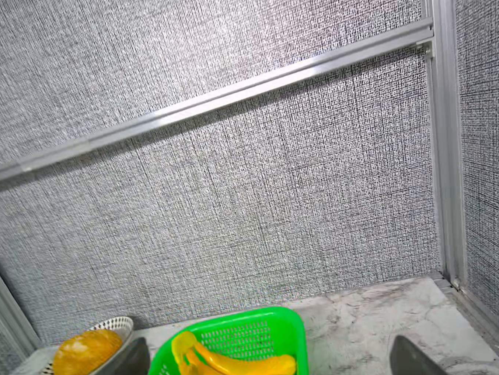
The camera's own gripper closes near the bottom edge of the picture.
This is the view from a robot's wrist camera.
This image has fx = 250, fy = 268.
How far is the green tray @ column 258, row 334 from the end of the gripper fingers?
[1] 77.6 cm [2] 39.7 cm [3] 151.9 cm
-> 2
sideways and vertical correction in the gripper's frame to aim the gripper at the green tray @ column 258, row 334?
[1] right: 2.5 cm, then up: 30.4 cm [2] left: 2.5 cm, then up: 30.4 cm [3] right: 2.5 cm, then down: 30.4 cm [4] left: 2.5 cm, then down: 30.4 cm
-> 4
